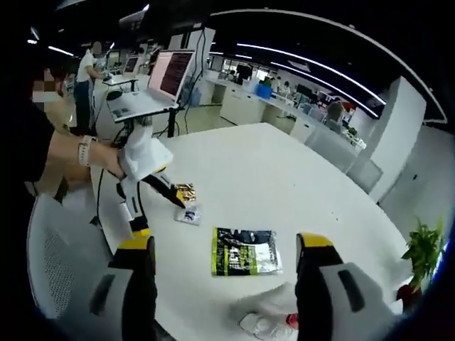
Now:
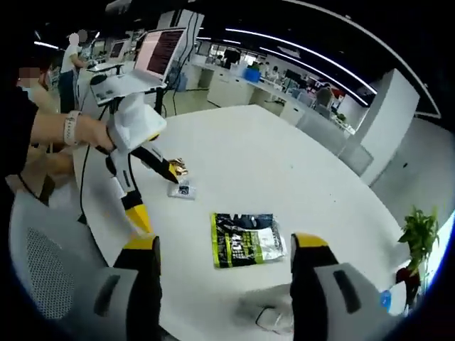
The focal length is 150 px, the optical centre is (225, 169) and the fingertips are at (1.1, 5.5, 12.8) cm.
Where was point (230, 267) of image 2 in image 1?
[226, 276]
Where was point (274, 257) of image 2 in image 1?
[268, 270]
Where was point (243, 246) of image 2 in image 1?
[240, 258]
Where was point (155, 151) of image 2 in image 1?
[163, 178]
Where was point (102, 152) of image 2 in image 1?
[115, 176]
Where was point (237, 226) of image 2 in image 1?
[236, 240]
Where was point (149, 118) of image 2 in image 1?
[156, 151]
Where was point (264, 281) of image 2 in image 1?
[257, 291]
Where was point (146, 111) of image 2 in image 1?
[153, 145]
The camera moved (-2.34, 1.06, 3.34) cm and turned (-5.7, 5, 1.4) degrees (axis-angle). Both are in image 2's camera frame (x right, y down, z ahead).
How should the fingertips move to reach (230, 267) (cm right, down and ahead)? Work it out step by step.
Match in image 1: (226, 276)
Lens distortion: noticeable, but triangulation still works here
Corrected for the turn = (226, 276) rotated by (5.7, -5, -1.4) degrees = (216, 255)
Disparity in x = 216 - 230 = -14 px
Pixels from centre = 216 - 225 = -9 px
Depth = (focal length · move right - pixels from centre · move ahead) / disparity = (150 · (-2.34) - (-9) · 3.34) / (-14) = (-351 - (-30.06)) / (-14) = -320.94 / (-14) = 22.9 cm
Right of the camera ≈ 0.8 cm
Down from the camera ≈ 17.7 cm
Offset = (right, down, depth) - fingertips = (0.8, 17.7, 22.9) - (1.1, 5.5, 12.8) = (-0.3, 12.2, 10.1) cm
Would the fingertips close on that exact spot? no
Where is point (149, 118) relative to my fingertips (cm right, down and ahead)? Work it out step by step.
Match in image 1: (156, 151)
Lens distortion: too large to triangulate
Depth by eye ≈ 18.1 cm
Right of the camera ≈ -10.6 cm
Down from the camera ≈ -7.2 cm
Offset = (right, down, depth) - fingertips = (-10.6, -7.2, 18.1) - (1.1, 5.5, 12.8) = (-11.7, -12.7, 5.3) cm
Would the fingertips close on that exact spot? no
